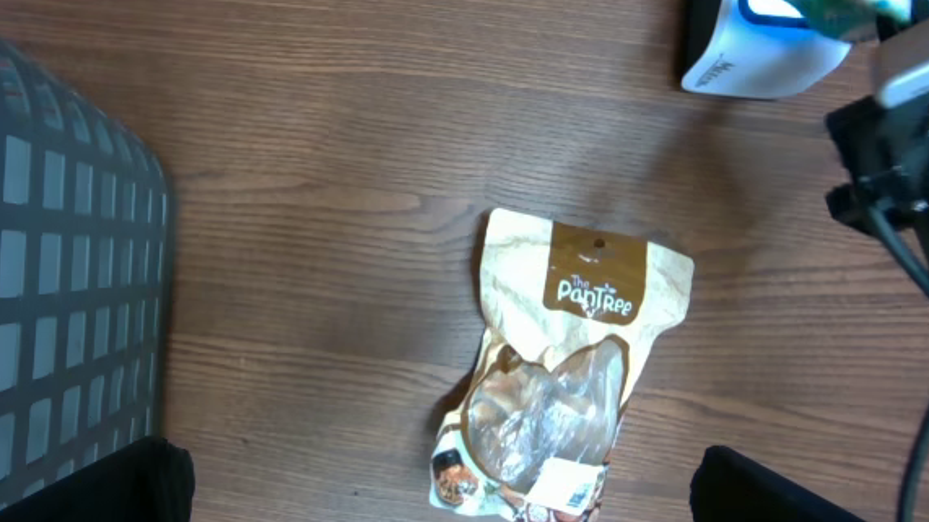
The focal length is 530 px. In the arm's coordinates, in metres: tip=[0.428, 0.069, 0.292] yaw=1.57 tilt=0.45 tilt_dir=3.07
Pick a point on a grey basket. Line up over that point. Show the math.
Grey basket: pixel (44, 200)
Where the gripper would land: (421, 324)
Offset right in the picture ~ -0.163 m
Offset up in the picture ~ 0.066 m
Picture right, in the arm's axes = (cos(yaw), sin(yaw)) = (cos(1.57), sin(1.57)) = (0.001, 1.000)
Picture up, in the arm's axes = (-sin(yaw), cos(yaw)) = (-1.000, 0.001)
Move = offset right * picture right + offset up * picture up = -0.163 * (0.001, 1.000) + 0.066 * (-1.000, 0.001) = (-0.066, -0.163) m
Target = tip + move = (0.428, 0.069) + (-0.066, -0.163) = (0.362, -0.094) m
Length of the move = sqrt((-0.066)**2 + (-0.163)**2) = 0.176 m
Lined up before moving (within 0.02 m)? 0.176 >= 0.02, so no
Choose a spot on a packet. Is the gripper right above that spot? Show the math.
Packet: pixel (583, 288)
Where the gripper would land: (421, 324)
Offset right in the picture ~ 0.108 m
Offset up in the picture ~ 0.028 m
Picture right, in the arm's axes = (cos(yaw), sin(yaw)) = (cos(1.57), sin(1.57)) = (0.001, 1.000)
Picture up, in the arm's axes = (-sin(yaw), cos(yaw)) = (-1.000, 0.001)
Move = offset right * picture right + offset up * picture up = 0.108 * (0.001, 1.000) + 0.028 * (-1.000, 0.001) = (-0.028, 0.108) m
Target = tip + move = (0.428, 0.069) + (-0.028, 0.108) = (0.400, 0.177) m
Length of the move = sqrt((-0.028)**2 + 0.108**2) = 0.112 m
Lined up (within 0.02 m)? 0.112 >= 0.02, so no
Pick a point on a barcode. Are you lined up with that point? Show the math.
Barcode: pixel (583, 491)
Where the gripper would land: (421, 324)
Offset right in the picture ~ 0.115 m
Offset up in the picture ~ -0.116 m
Picture right, in the arm's axes = (cos(yaw), sin(yaw)) = (cos(1.57), sin(1.57)) = (0.001, 1.000)
Picture up, in the arm's axes = (-sin(yaw), cos(yaw)) = (-1.000, 0.001)
Move = offset right * picture right + offset up * picture up = 0.115 * (0.001, 1.000) + (-0.116) * (-1.000, 0.001) = (0.116, 0.115) m
Target = tip + move = (0.428, 0.069) + (0.116, 0.115) = (0.544, 0.184) m
Length of the move = sqrt(0.116**2 + 0.115**2) = 0.163 m
Lined up (within 0.02 m)? 0.163 >= 0.02, so no
